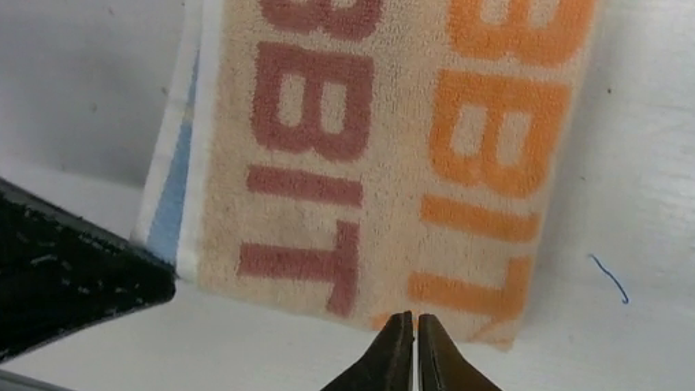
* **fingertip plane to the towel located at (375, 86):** 2.8 in
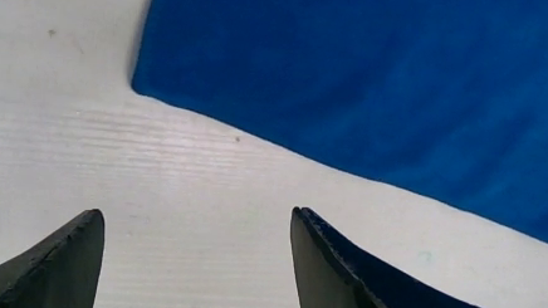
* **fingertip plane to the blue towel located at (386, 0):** 5.2 in
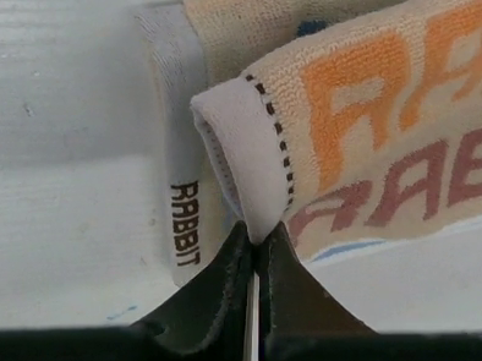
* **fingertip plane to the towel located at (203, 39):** 1.8 in
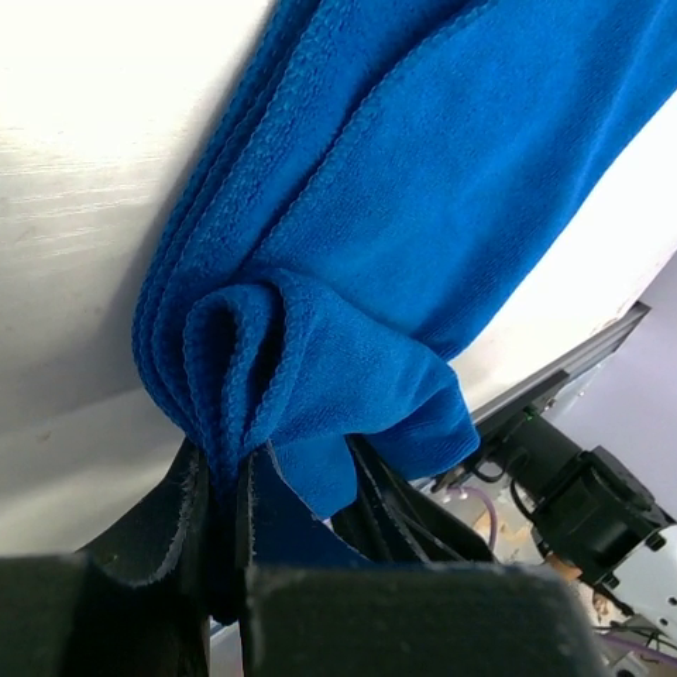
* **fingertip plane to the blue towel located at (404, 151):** 2.0 in
